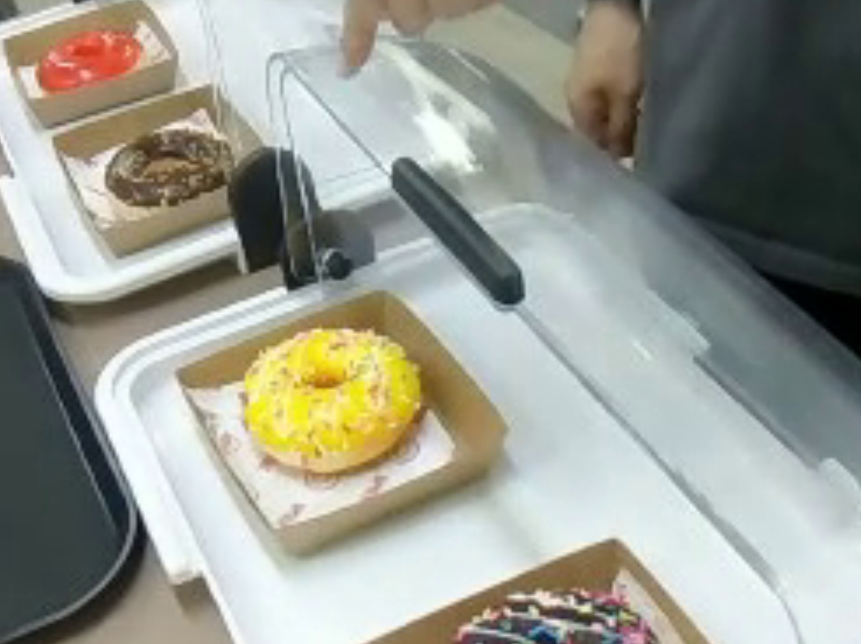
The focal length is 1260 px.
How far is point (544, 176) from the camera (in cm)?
57.2
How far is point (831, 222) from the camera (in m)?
0.74
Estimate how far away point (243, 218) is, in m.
0.76
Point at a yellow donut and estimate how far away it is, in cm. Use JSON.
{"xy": [337, 397], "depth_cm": 62.3}
